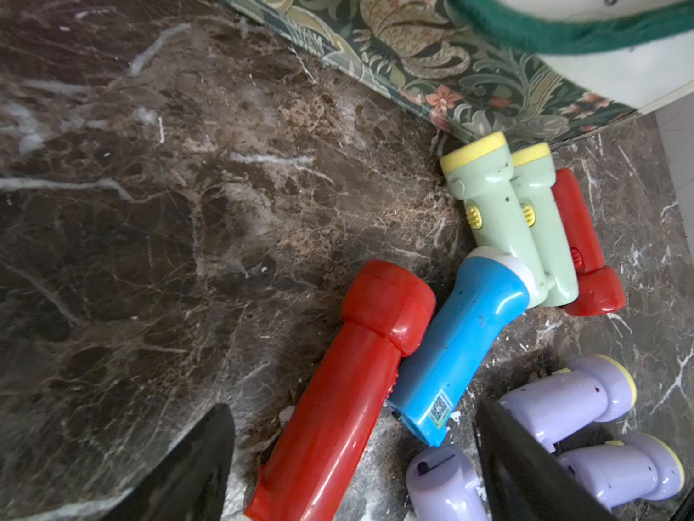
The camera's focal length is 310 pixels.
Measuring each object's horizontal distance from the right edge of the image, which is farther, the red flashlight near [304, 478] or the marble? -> the marble
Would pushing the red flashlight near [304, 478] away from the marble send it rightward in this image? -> yes
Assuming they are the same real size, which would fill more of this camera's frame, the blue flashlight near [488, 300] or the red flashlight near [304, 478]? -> the red flashlight
